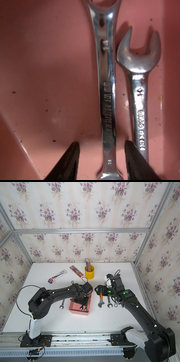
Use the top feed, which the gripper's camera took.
**What up/down adjustment of the end effector, in its own frame, centers it on the shorter wrench located at [139, 93] in mm?**
50 millimetres up

**How far is the shorter wrench located at [139, 93] beyond where the jaws currently end, along the gripper axis in mm?**
5 millimetres

**The shorter wrench located at [139, 93] is on the left or the right of the end effector?**
right

